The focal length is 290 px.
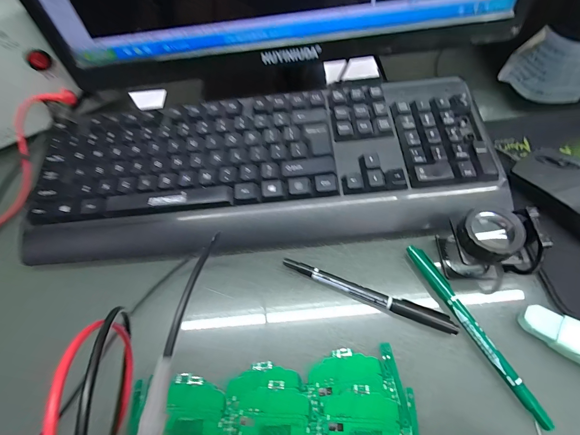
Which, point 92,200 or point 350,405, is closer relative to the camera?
point 350,405

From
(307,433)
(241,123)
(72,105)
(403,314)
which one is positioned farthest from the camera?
(72,105)

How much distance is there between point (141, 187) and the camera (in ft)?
0.889

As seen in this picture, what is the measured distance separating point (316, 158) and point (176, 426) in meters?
0.232

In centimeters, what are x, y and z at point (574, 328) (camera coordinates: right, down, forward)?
(19.9, 7.8, 20.6)

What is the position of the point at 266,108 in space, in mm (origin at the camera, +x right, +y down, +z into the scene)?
(-24, -110, 297)

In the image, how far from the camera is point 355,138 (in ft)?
0.922

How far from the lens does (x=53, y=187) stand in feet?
0.913

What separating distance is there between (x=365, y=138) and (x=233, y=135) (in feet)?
0.416

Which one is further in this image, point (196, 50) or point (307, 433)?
point (196, 50)

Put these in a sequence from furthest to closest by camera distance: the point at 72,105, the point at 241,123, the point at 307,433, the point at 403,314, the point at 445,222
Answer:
1. the point at 72,105
2. the point at 241,123
3. the point at 445,222
4. the point at 403,314
5. the point at 307,433

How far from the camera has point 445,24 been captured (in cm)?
27.7

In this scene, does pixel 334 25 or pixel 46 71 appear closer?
pixel 334 25

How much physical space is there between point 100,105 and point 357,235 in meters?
0.347

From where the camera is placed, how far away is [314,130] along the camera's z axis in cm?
28.4

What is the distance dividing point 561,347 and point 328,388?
164 mm

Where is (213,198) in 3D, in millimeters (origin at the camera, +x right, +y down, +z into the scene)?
(-69, -17, 265)

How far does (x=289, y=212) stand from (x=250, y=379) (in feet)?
0.442

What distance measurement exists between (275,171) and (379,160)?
95mm

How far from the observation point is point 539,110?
1.100ft

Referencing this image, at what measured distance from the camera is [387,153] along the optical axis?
0.886 feet

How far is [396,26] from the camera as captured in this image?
0.274m

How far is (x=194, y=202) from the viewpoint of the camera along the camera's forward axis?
0.265 metres
